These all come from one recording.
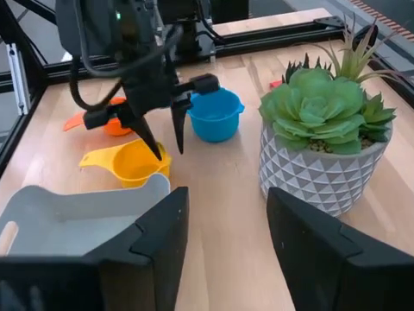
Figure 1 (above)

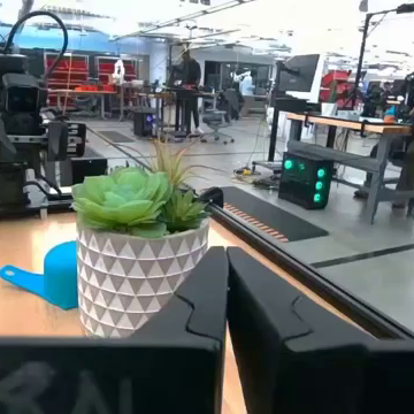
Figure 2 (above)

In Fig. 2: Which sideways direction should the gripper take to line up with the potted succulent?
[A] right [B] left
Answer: [B]
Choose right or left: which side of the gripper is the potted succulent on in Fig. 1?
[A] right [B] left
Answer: [A]
